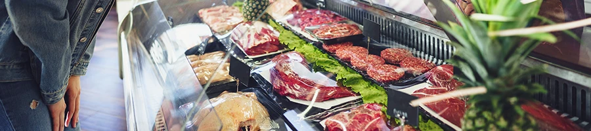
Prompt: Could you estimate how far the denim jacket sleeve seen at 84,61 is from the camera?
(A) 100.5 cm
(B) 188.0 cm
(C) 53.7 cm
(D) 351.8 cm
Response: (B)

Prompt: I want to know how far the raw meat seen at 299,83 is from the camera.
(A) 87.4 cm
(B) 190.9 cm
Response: (B)

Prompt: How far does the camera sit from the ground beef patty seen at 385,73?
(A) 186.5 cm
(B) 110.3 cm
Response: (A)

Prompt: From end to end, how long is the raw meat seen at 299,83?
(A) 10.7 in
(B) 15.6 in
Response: (A)

